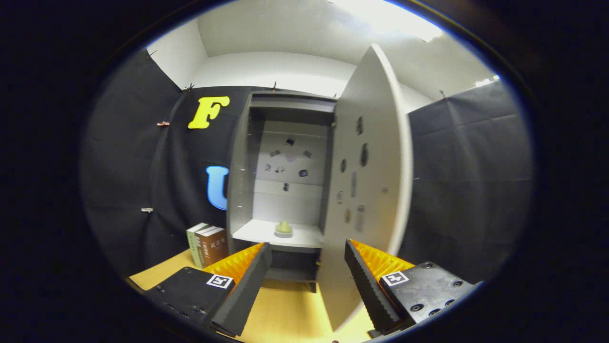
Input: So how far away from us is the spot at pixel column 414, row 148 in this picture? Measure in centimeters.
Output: ~96.2cm
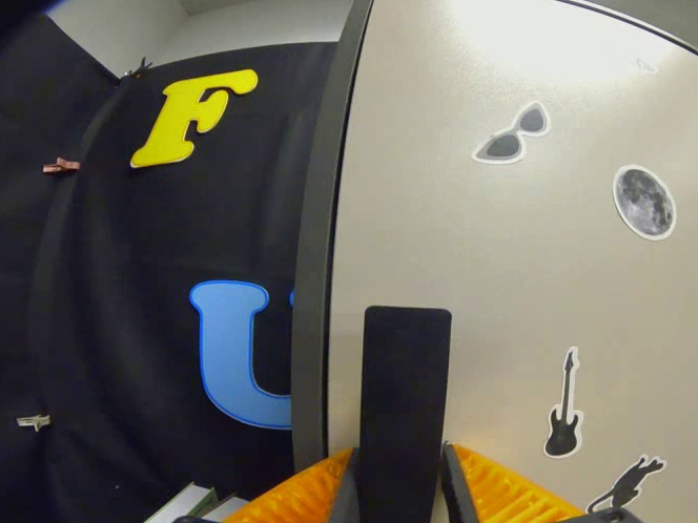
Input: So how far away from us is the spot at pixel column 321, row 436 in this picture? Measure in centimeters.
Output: ~14.3cm
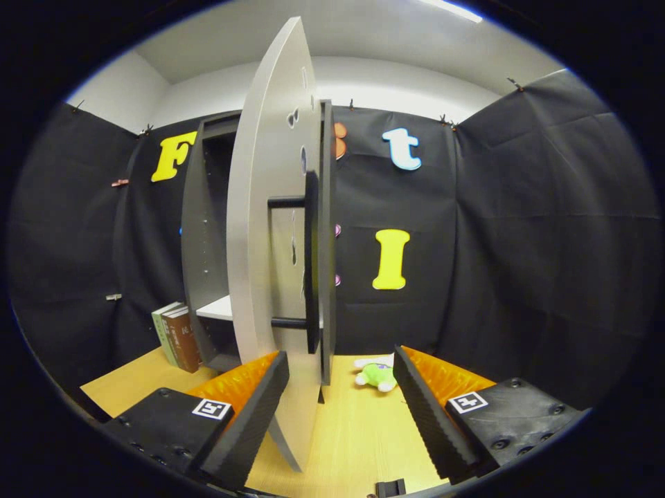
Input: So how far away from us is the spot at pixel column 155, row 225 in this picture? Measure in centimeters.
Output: ~89.6cm
